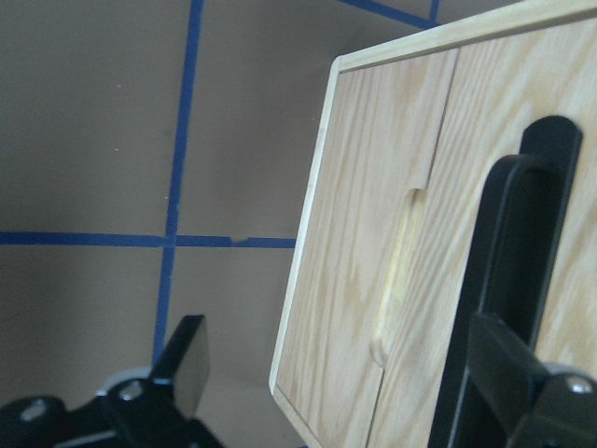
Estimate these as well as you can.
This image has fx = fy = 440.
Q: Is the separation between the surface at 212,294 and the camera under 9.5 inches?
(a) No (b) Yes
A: a
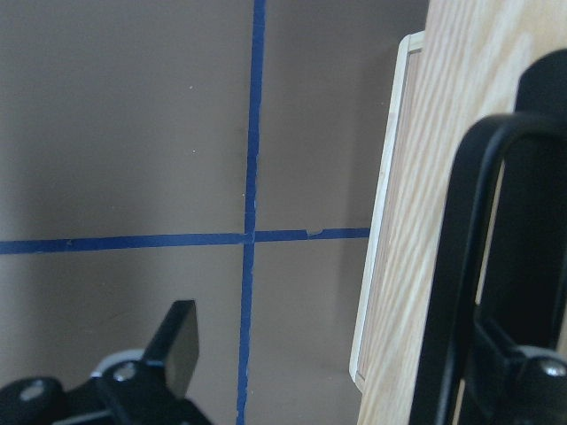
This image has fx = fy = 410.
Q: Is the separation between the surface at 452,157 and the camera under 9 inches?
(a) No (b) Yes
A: b
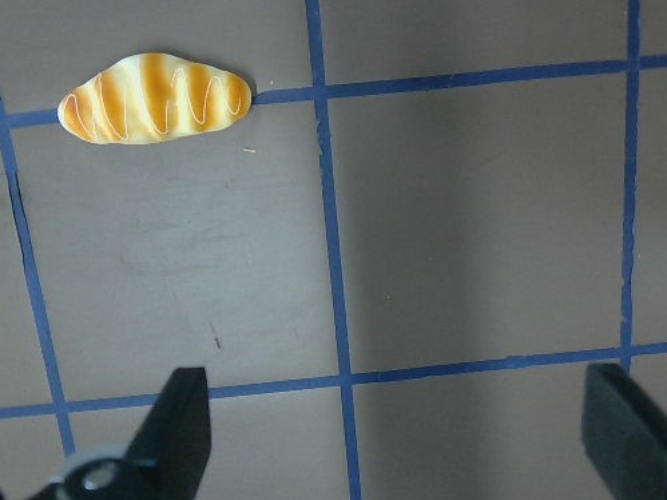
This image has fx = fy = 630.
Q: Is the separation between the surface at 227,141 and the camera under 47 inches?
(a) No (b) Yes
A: b
